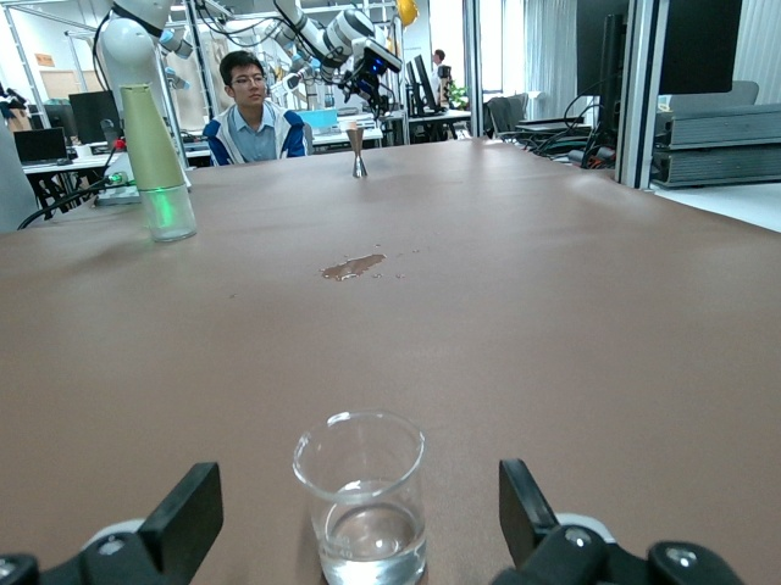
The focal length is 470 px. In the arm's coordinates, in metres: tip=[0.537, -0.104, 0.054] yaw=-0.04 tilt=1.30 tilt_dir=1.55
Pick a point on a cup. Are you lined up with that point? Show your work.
Cup: at (356, 462)
Where the gripper would land if lowered straight down: (375, 561)
Offset right in the picture ~ -0.012 m
Offset up in the picture ~ 0.066 m
Picture right, in the arm's axes = (cos(yaw), sin(yaw)) = (cos(-0.04), sin(-0.04)) = (0.999, -0.040)
Picture up, in the arm's axes = (-sin(yaw), cos(yaw)) = (0.040, 0.999)
Move = offset right * picture right + offset up * picture up = -0.012 * (0.999, -0.040) + 0.066 * (0.040, 0.999) = (-0.009, 0.066) m
Target = tip + move = (0.537, -0.104) + (-0.009, 0.066) = (0.528, -0.038) m
Distance to move = sqrt((-0.009)**2 + 0.066**2) = 0.067 m
Lined up (within 0.02 m)? 0.067 >= 0.02, so no
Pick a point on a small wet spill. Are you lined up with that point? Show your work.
Small wet spill: at (345, 271)
Where the gripper would land if lowered straight down: (375, 561)
Offset right in the picture ~ -0.044 m
Offset up in the picture ~ 0.389 m
Picture right, in the arm's axes = (cos(yaw), sin(yaw)) = (cos(-0.04), sin(-0.04)) = (0.999, -0.040)
Picture up, in the arm's axes = (-sin(yaw), cos(yaw)) = (0.040, 0.999)
Move = offset right * picture right + offset up * picture up = -0.044 * (0.999, -0.040) + 0.389 * (0.040, 0.999) = (-0.028, 0.390) m
Target = tip + move = (0.537, -0.104) + (-0.028, 0.390) = (0.509, 0.286) m
Distance to move = sqrt((-0.028)**2 + 0.390**2) = 0.391 m
Lined up (within 0.02 m)? 0.391 >= 0.02, so no
